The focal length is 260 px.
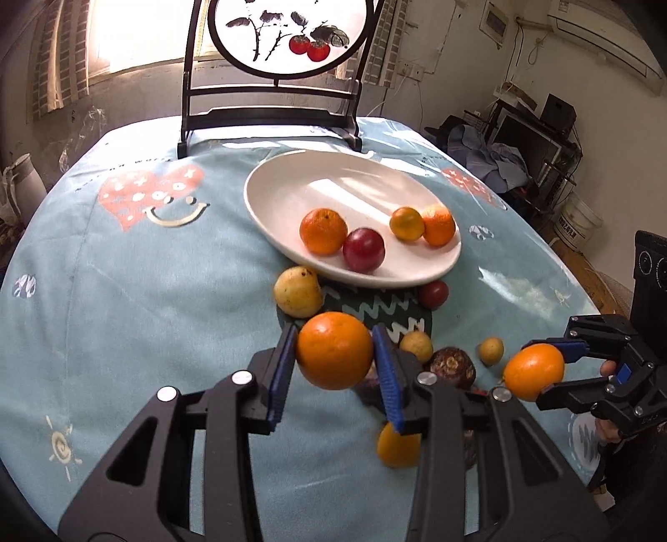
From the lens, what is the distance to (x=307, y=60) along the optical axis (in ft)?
1.202

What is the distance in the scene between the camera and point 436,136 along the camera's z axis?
3.832 feet

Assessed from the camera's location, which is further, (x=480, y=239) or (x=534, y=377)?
(x=480, y=239)

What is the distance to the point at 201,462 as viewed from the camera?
106 mm

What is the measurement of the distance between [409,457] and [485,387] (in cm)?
11.4

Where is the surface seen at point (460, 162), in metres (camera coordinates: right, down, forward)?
(0.595, -0.480, 1.032)

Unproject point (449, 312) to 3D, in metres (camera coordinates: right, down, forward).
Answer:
(0.117, 0.048, 0.237)

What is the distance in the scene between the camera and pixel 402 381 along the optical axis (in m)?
0.078

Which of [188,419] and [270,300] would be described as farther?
[270,300]

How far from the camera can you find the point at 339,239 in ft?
0.759

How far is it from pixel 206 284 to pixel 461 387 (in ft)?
0.719

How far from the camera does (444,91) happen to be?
1.126 metres

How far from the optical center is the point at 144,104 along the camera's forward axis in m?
0.654

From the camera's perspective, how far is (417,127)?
124.2cm

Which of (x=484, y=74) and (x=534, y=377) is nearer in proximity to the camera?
(x=534, y=377)

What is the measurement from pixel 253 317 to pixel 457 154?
1219 millimetres

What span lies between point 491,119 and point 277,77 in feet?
5.011

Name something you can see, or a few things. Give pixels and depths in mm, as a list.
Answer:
- black-framed round screen (271, 63): 357 mm
- white plate (275, 188): 299 mm
- red plum (364, 249): 216 mm
- orange (398, 446): 117 mm
- yellow pear (298, 291): 184 mm
- small yellow-orange fruit (407, 223): 269 mm
